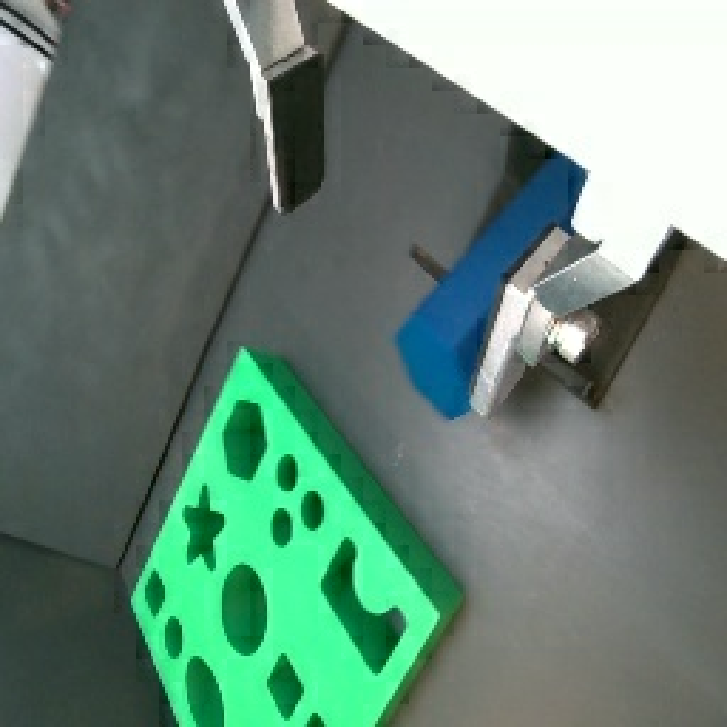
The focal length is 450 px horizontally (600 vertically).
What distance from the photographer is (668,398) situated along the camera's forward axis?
0.26 m

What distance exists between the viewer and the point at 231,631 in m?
0.37

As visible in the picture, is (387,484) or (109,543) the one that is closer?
(387,484)

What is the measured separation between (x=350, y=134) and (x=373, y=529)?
0.27m

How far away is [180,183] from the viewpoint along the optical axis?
433 mm

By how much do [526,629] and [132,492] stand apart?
1.401 ft

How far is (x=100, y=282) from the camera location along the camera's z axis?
444 mm

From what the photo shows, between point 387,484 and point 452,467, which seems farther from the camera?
point 387,484

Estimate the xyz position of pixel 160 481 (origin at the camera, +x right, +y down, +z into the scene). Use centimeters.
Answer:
(-22.2, 9.8, 50.6)

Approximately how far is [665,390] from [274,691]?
314mm

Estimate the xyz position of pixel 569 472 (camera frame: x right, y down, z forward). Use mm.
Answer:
(140, 52, 288)

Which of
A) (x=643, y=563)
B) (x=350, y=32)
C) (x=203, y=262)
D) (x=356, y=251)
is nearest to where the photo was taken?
(x=643, y=563)

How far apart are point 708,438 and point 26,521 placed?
626 mm

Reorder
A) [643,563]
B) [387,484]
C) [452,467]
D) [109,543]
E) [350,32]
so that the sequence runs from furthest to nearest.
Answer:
1. [109,543]
2. [350,32]
3. [387,484]
4. [452,467]
5. [643,563]

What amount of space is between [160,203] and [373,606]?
1.128 ft

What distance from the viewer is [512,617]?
0.30m

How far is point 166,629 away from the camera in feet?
1.33

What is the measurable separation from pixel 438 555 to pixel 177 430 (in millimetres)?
317

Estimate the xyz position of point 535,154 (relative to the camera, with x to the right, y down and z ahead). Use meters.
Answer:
(0.122, -0.108, 0.300)

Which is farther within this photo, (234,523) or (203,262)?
(203,262)

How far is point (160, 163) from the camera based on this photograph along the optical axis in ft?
1.40

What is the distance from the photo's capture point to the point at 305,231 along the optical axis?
429 millimetres

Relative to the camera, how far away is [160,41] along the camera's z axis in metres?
0.40
